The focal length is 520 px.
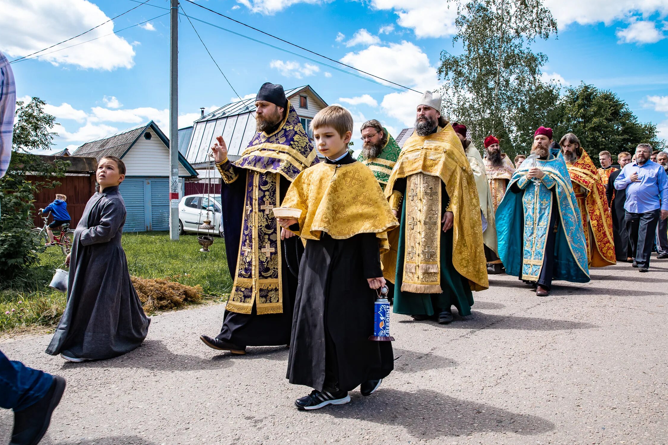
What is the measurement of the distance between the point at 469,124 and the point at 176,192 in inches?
580

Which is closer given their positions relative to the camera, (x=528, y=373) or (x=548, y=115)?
(x=528, y=373)

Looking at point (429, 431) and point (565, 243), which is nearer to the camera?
point (429, 431)

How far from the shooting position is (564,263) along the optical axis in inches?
279

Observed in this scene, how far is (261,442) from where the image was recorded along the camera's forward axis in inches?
104

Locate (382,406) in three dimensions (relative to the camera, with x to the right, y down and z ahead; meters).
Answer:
(0.29, 1.10, 3.10)

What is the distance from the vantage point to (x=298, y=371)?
9.97 ft

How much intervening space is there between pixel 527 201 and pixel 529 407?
4.63m

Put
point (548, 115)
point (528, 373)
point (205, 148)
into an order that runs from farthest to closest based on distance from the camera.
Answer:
point (205, 148) > point (548, 115) > point (528, 373)

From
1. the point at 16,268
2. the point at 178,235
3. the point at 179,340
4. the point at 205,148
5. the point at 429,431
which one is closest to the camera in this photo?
the point at 429,431

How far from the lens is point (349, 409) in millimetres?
3078

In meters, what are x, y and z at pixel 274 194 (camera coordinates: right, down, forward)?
(-0.49, -0.23, 4.28)

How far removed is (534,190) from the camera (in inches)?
280

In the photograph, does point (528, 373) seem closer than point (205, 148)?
Yes

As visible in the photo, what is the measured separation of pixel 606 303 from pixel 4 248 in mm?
7401

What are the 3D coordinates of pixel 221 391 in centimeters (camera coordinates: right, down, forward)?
(-73, 109, 336)

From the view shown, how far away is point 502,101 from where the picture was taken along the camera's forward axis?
2411 centimetres

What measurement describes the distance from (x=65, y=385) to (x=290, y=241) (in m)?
1.80

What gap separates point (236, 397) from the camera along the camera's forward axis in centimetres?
325

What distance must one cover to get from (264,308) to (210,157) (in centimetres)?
125

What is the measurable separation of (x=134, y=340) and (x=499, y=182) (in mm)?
7001

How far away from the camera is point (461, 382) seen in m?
3.50

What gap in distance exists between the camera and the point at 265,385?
11.3 ft
